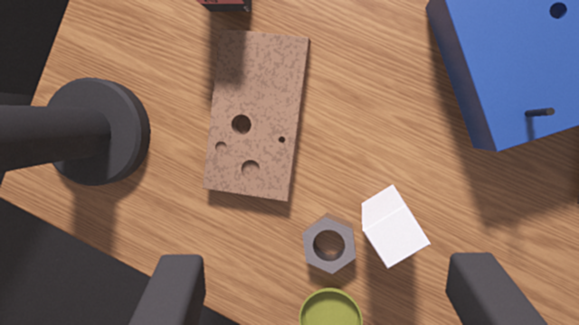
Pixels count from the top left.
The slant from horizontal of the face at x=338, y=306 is 0°.
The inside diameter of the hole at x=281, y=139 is 0.2 inches.
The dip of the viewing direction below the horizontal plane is 80°.
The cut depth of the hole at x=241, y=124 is 0.6 inches.
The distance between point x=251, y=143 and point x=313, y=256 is 3.9 inches.
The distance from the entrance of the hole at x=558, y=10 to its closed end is 0.3 inches.
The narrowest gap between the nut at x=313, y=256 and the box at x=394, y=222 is 0.6 inches.
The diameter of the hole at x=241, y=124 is 0.6 inches.
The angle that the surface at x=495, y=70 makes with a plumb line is 90°.
